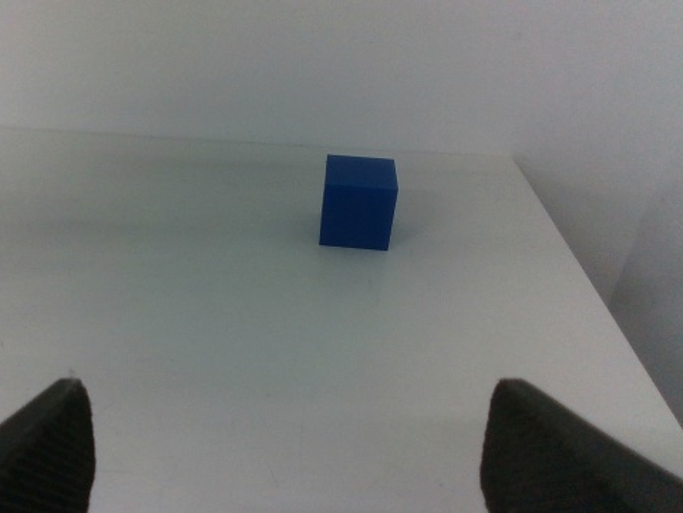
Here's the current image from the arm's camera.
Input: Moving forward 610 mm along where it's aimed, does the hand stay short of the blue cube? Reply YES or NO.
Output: NO
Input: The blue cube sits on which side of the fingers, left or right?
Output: Right!
